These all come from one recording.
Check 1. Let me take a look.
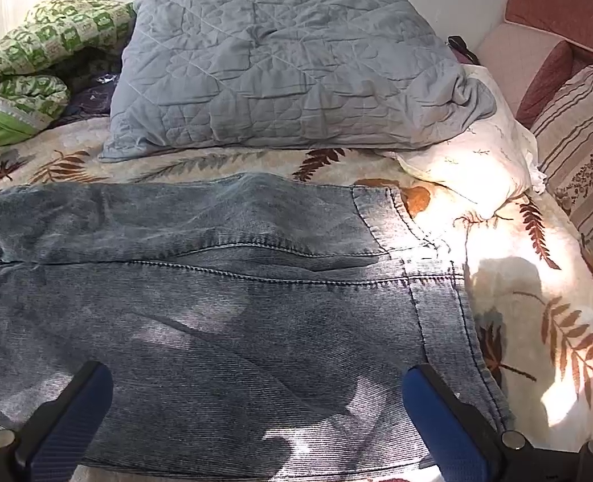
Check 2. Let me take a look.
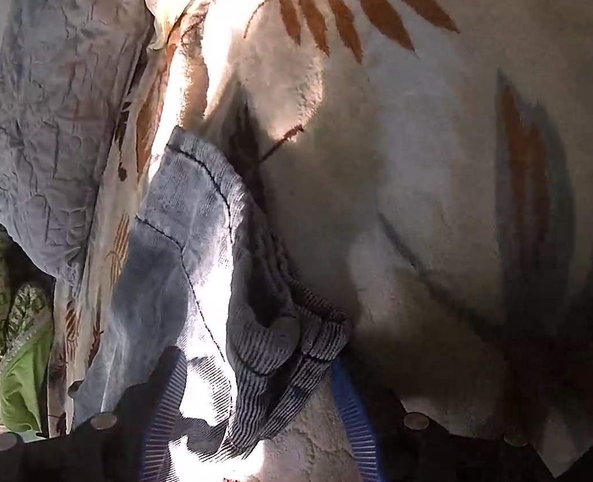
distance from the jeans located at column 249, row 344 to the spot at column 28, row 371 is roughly 33.6 inches
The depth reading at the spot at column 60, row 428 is 23.9 inches.
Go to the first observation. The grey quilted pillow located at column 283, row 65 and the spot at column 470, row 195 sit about 13.1 inches from each other.
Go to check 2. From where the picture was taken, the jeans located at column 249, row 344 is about 4.4 inches away.
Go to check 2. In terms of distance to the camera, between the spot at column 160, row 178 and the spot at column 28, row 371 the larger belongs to the spot at column 28, row 371.
